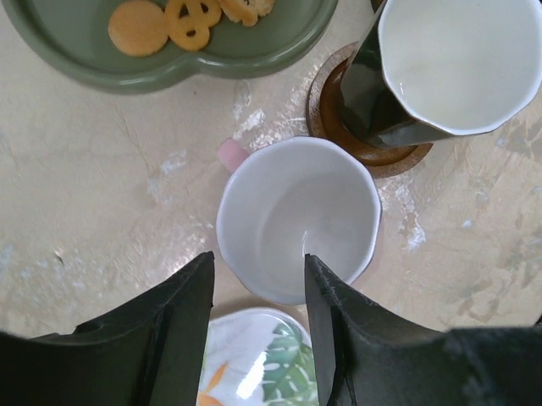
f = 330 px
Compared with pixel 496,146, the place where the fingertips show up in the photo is lower.
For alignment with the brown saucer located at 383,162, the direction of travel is right.
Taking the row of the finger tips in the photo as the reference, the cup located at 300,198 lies above it.
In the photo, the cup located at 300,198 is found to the right of the gripper.
